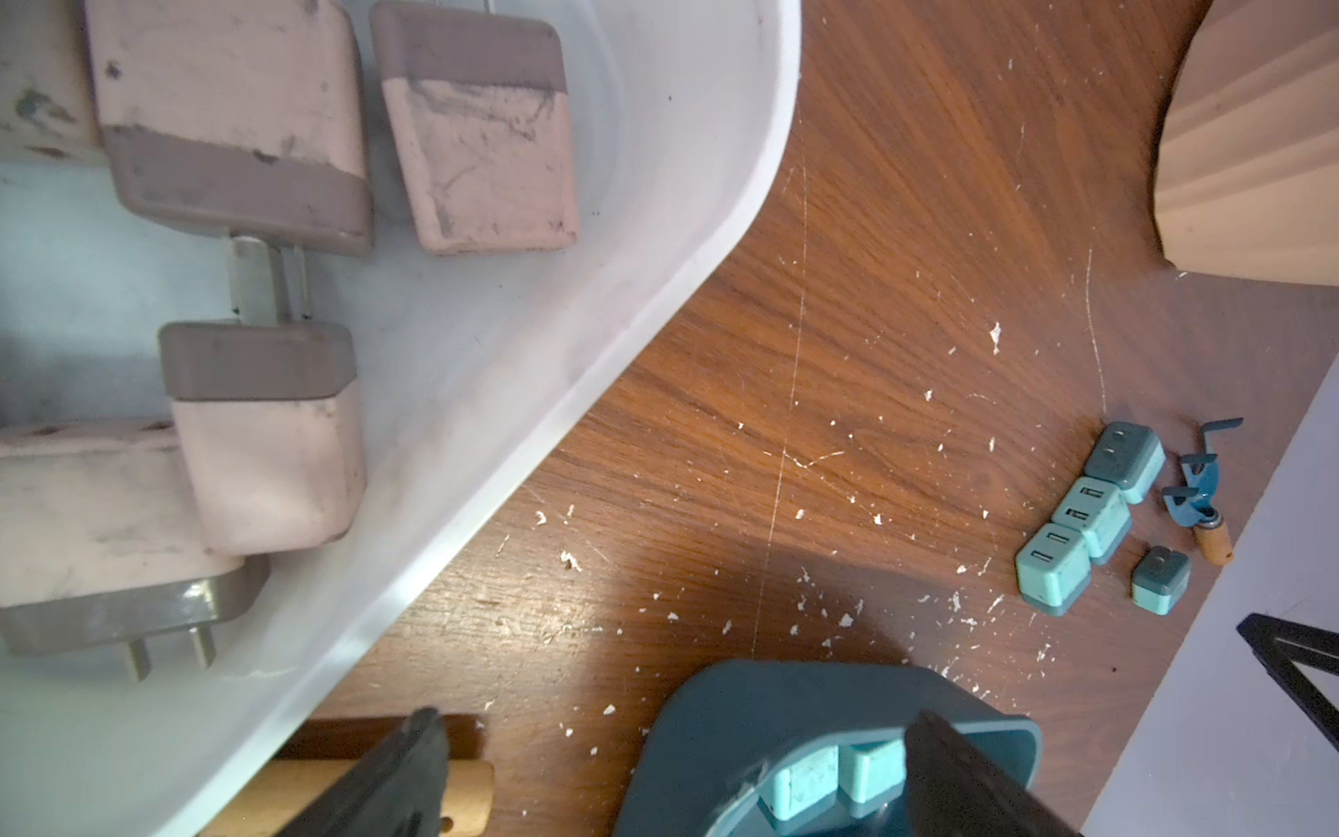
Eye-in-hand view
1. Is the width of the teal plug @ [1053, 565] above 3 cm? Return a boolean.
True
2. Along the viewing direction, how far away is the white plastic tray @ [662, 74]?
Approximately 0.131 m
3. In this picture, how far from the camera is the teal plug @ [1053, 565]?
Approximately 0.310 m
